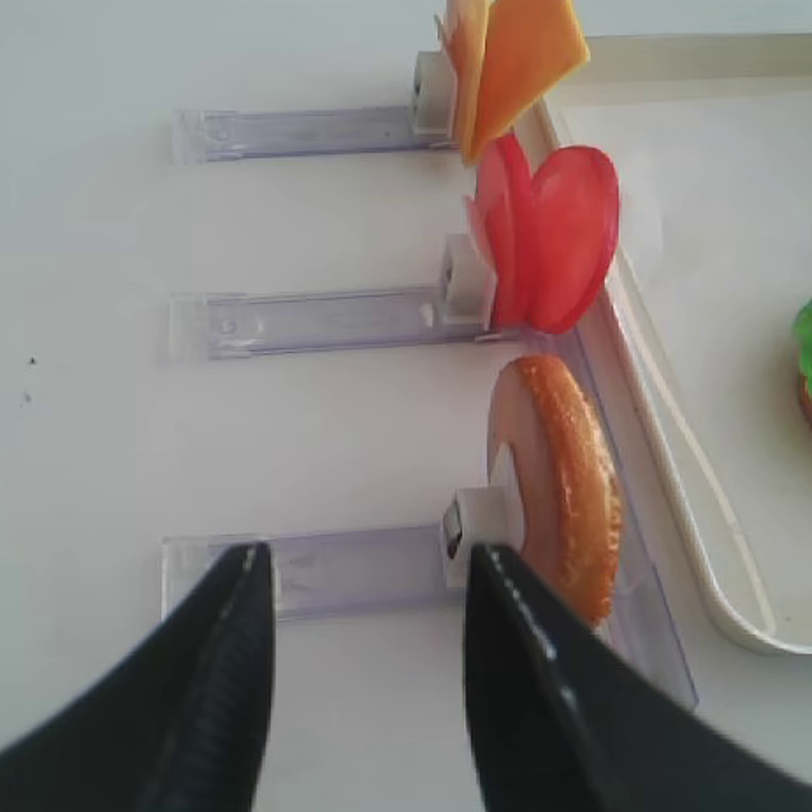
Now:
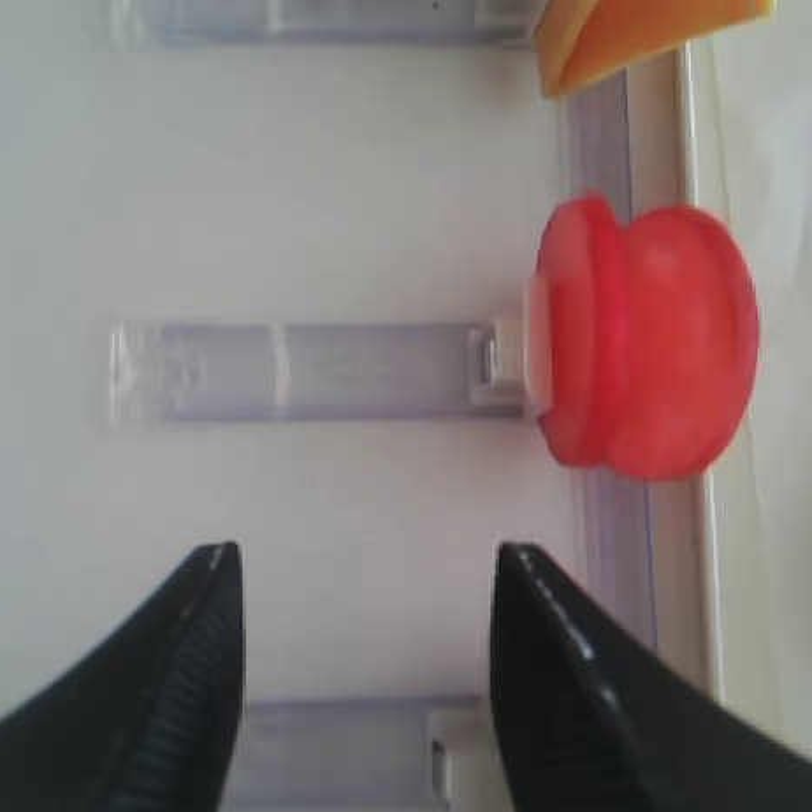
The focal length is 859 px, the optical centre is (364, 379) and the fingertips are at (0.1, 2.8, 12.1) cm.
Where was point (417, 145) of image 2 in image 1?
[383, 200]
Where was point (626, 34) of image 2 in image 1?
[507, 101]
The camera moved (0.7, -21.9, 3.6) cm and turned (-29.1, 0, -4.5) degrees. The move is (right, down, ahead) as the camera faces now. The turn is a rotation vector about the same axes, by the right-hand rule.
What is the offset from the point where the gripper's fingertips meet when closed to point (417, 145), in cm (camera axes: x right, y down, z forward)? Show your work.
In image 1: (383, 200)
Lens distortion: small
Corrected for the turn = (383, 200) rotated by (29.1, 0, 4.5) degrees = (428, -361)
Disparity in y = -361 − 145 = -506 px
Pixels from centre = -361 − 379 = -740 px
Depth = (focal length × move down − pixels from centre × move ahead) ÷ disparity = (859 × (-21.9) − (-740) × 3.6) ÷ (-506) = (-18812.1 − (-2664)) ÷ (-506) = -16148.1 ÷ (-506) = 31.9 cm
Right of the camera = (x − centre x) × depth ÷ focal length = (417 − 364) × 31.9 ÷ 859 = 2.0 cm
Down from the camera = (y − centre y) × depth ÷ focal length = (145 − 379) × 31.9 ÷ 859 = -8.7 cm
From the fingertips = (right, down, depth) − fingertips = (2.0, -8.7, 31.9) − (0.1, 2.8, 12.1) = (1.9, -11.5, 19.8) cm
Between the fingers? no
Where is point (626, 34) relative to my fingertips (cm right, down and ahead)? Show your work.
In image 1: (507, 101)
Lens distortion: small
Corrected for the turn = (507, 101) rotated by (29.1, 0, 4.5) degrees = (614, -522)
Disparity in y = -522 − 34 = -556 px
Pixels from centre = -522 − 379 = -901 px
Depth = (focal length × move down − pixels from centre × move ahead) ÷ disparity = (859 × (-21.9) − (-901) × 3.6) ÷ (-556) = (-18812.1 − (-3243.6)) ÷ (-556) = -15568.5 ÷ (-556) = 28.0 cm
Right of the camera = (x − centre x) × depth ÷ focal length = (626 − 364) × 28.0 ÷ 859 = 8.5 cm
Down from the camera = (y − centre y) × depth ÷ focal length = (34 − 379) × 28.0 ÷ 859 = -11.2 cm
From the fingertips = (right, down, depth) − fingertips = (8.5, -11.2, 28.0) − (0.1, 2.8, 12.1) = (8.4, -14.0, 15.9) cm
Between the fingers? no
